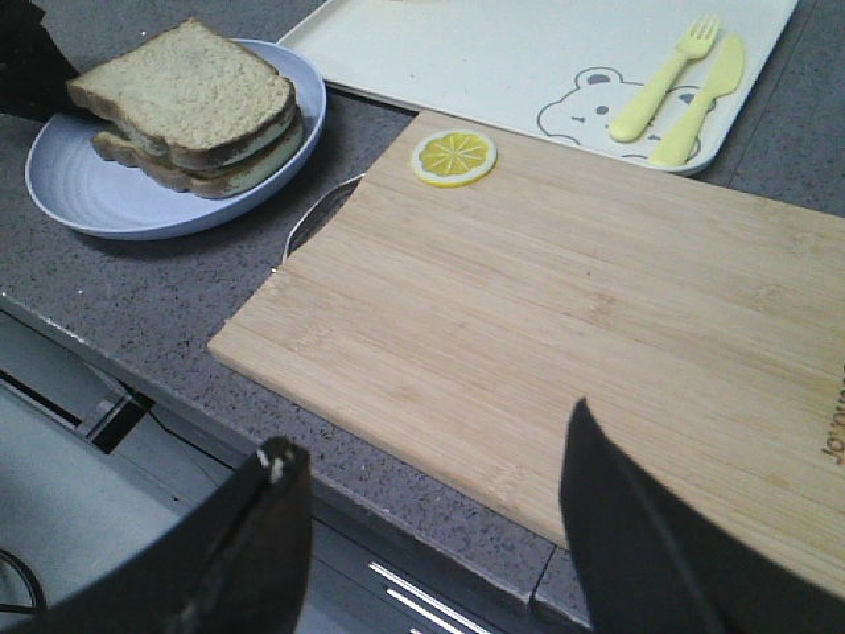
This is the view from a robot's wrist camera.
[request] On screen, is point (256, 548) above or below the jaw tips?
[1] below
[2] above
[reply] [1]
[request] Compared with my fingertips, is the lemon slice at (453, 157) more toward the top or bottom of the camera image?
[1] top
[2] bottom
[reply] [1]
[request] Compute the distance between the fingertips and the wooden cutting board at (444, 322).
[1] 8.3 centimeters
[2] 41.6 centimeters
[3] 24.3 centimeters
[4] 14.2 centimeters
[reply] [3]
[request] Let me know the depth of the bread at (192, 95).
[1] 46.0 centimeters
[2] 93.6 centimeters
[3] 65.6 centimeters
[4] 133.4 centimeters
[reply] [1]
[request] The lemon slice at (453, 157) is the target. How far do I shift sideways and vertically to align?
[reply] right by 1.8 centimeters, up by 0.8 centimeters
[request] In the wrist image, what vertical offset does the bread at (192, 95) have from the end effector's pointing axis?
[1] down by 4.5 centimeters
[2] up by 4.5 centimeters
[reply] [2]
